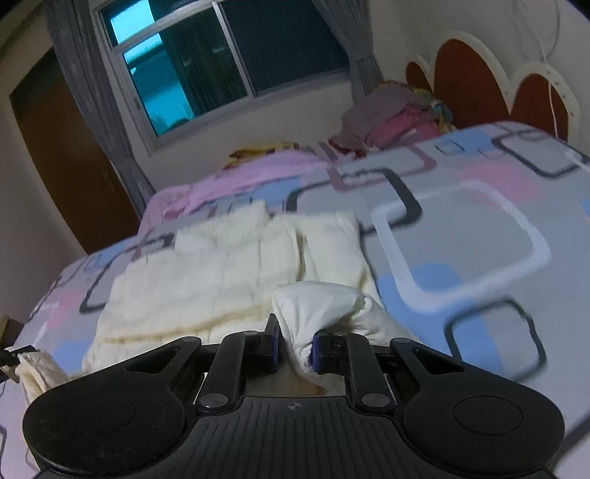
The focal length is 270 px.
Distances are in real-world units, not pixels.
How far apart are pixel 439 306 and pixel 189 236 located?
47.9 centimetres

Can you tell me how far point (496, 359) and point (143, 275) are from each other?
59.7cm

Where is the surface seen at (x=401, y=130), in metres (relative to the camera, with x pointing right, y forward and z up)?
(0.534, 1.223, 0.626)

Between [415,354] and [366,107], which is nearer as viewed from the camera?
[415,354]

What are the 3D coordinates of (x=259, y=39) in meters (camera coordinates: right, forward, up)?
(-0.255, 1.498, 1.507)

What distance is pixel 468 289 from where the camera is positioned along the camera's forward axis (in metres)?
0.289

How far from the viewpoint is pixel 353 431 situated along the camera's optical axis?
0.047 m

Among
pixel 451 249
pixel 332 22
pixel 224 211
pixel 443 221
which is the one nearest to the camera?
pixel 451 249

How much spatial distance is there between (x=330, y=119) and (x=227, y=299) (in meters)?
1.833

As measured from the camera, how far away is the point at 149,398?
0.052 metres

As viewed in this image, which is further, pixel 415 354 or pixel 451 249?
pixel 451 249

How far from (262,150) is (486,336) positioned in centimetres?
162.5

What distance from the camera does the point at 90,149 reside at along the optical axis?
1617mm

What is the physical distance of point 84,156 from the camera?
1638 millimetres

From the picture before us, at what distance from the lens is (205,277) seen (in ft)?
1.331

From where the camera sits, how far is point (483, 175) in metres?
0.459

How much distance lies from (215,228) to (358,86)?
1.681 meters

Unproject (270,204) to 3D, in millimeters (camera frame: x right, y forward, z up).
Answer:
(-60, 638, 115)

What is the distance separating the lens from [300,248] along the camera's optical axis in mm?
386

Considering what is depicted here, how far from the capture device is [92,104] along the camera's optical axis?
1350mm

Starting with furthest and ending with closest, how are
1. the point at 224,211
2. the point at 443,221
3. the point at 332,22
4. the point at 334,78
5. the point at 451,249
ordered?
the point at 334,78 > the point at 332,22 > the point at 224,211 > the point at 443,221 > the point at 451,249

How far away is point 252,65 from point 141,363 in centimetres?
207.6

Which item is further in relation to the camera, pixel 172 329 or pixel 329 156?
pixel 329 156
